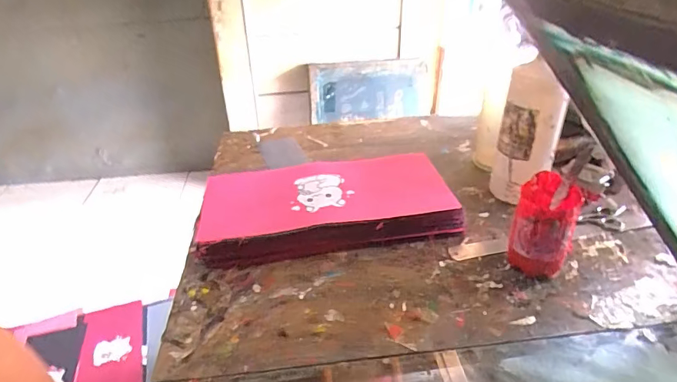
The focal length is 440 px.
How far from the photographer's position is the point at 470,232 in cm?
61.8

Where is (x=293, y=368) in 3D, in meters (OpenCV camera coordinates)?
(-0.047, 0.184, 0.458)

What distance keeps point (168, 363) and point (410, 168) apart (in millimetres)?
428

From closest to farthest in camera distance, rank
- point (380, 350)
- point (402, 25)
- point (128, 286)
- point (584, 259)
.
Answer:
point (380, 350)
point (584, 259)
point (402, 25)
point (128, 286)

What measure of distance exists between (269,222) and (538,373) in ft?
1.494

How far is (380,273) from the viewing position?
0.566 metres

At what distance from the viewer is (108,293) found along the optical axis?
2.038 metres

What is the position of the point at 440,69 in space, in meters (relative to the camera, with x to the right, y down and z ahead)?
(0.339, -0.403, 1.471)

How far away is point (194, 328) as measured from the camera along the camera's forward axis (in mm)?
505

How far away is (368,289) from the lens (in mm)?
547

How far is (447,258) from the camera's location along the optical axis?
0.586m

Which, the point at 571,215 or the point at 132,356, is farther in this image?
the point at 132,356

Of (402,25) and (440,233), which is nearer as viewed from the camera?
(440,233)

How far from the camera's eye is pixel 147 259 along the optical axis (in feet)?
6.629

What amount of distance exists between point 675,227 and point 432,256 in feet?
0.906

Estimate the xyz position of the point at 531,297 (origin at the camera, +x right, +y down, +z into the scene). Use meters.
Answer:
(0.228, 0.126, 0.523)

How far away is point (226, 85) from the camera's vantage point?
1876 millimetres

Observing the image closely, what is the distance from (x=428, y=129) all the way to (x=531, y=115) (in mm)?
323

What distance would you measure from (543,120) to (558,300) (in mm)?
230

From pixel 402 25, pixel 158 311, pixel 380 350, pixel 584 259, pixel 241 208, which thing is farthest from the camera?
pixel 158 311

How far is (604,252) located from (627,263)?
0.098ft

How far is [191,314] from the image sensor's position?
0.521m

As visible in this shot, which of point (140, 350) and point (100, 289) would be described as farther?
point (100, 289)
